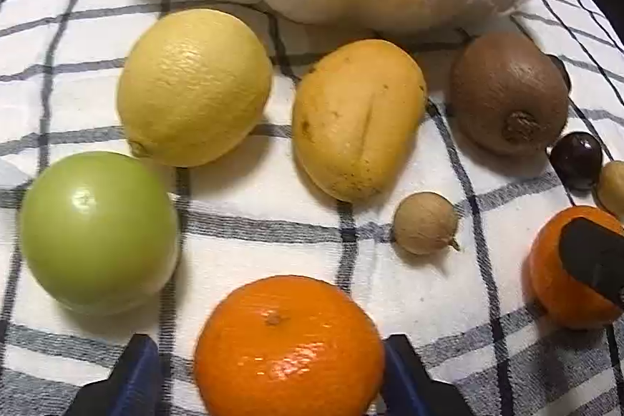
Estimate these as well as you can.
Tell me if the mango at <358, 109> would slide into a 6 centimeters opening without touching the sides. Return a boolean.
True
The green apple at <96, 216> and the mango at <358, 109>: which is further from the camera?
The mango
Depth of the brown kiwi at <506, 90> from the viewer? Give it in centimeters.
15.3 centimeters
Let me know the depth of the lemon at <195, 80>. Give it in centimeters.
13.4 centimeters
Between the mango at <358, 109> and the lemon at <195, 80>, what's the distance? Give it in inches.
2.3 inches
